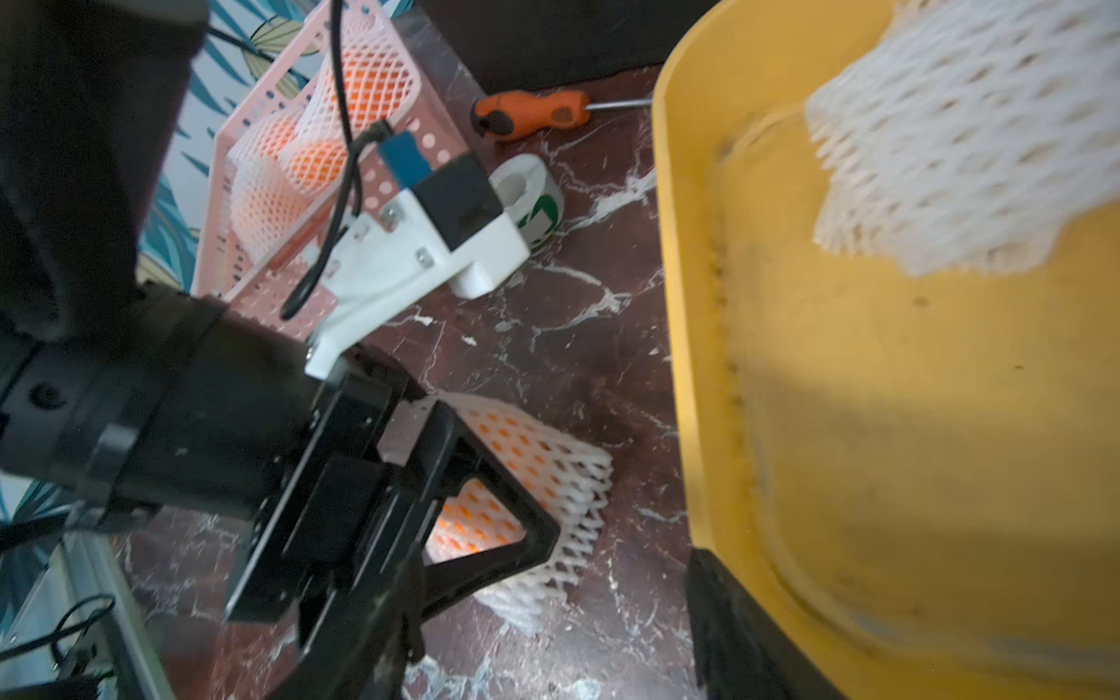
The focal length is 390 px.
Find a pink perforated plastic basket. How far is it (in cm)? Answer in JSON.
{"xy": [254, 287], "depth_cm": 29.2}
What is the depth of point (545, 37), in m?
0.27
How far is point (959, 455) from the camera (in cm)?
13.3
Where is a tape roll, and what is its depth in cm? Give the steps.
Location: (531, 195)
Opposite edges: (508, 160), (553, 231)
Size in the image = √((553 - 508)² + (231 - 160)²) = 84 px
Actual size ≈ 5.6 cm
Distance = focal length · actual size / size in the image = 390 · 5.6 / 84 = 26.0 cm
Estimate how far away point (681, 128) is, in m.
0.18
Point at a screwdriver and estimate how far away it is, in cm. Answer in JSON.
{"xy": [507, 115], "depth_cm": 29.4}
